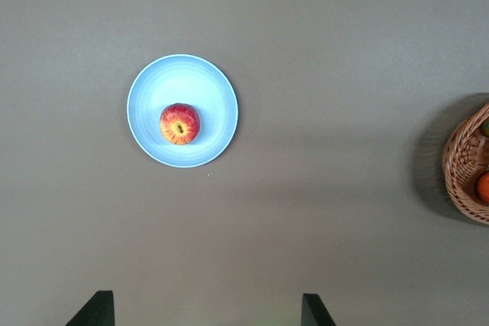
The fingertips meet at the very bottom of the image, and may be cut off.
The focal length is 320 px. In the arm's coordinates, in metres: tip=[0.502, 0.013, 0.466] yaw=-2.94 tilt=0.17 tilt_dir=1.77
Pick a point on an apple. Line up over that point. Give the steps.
Apple: pixel (179, 117)
Where the gripper would land: (222, 161)
Offset right in the image ≈ -0.069 m
Offset up in the image ≈ 0.088 m
Image right, in the arm's axes = (cos(yaw), sin(yaw)) = (cos(-2.94), sin(-2.94)) = (-0.980, -0.200)
Image up, in the arm's axes = (-sin(yaw), cos(yaw)) = (0.200, -0.980)
Move = offset right × image right + offset up × image up = -0.069 × (-0.980, -0.200) + 0.088 × (0.200, -0.980) = (0.085, -0.072) m
Target = tip + move = (0.502, 0.013) + (0.085, -0.072) = (0.587, -0.059) m
Distance to move = √(0.085² + (-0.072)²) = 0.111 m
Lined up before the move (within 0.02 m)? 0.111 ≥ 0.02, so no
